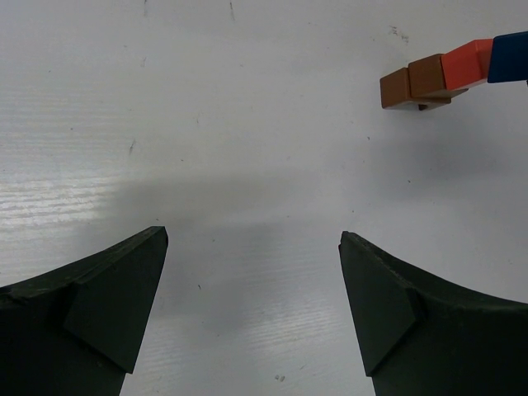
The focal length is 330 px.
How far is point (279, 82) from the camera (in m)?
0.266
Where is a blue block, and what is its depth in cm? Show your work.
Pixel: (508, 65)
Opposite edges: (507, 35), (507, 81)
Apparent size = 81 - 35 = 46 px
Actual size ≈ 2.9 cm
Distance from the camera = focal length · actual size / apparent size = 330 · 2.9 / 46 = 20.8 cm
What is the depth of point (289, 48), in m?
0.271
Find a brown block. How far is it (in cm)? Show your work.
Pixel: (426, 72)
Opposite edges: (427, 57), (440, 97)
Apparent size = √((440 - 427)² + (97 - 57)²) = 42 px
Actual size ≈ 3.8 cm
Distance from the camera = focal length · actual size / apparent size = 330 · 3.8 / 42 = 29.9 cm
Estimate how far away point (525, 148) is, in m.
0.399
